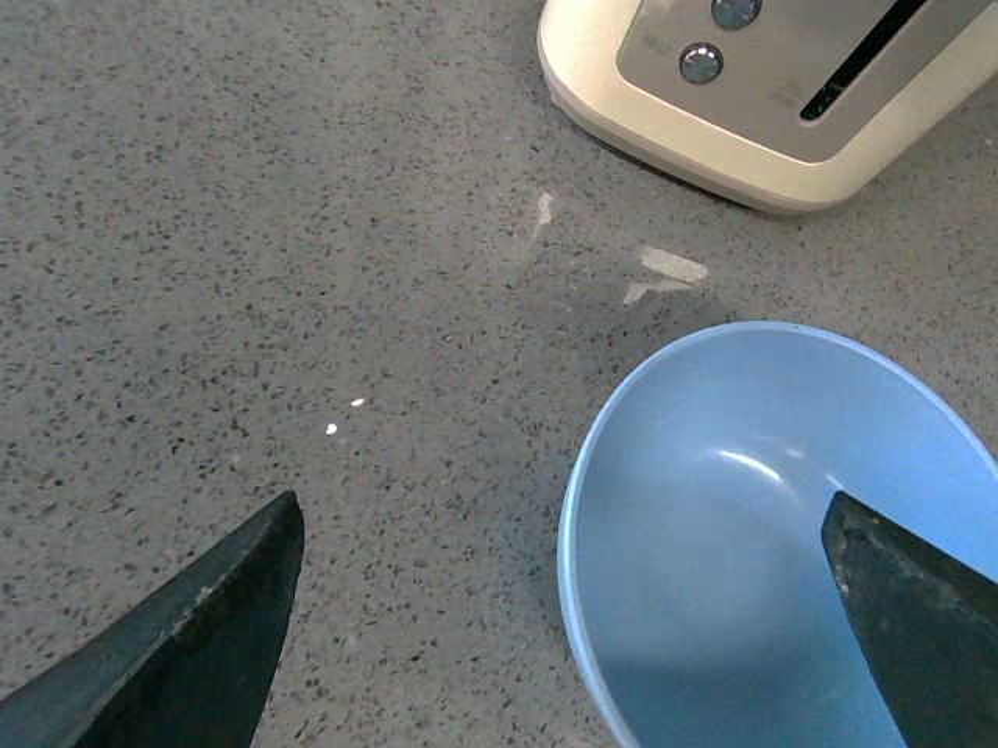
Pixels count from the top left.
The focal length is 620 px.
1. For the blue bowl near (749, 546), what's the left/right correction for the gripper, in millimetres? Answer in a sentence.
Taken left-right from the claw, the blue bowl near (749, 546) is located 75 mm to the right.
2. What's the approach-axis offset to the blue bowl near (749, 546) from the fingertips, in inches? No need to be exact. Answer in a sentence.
Looking down the gripper's axis, the fingertips are behind the blue bowl near (749, 546) by 3 in.
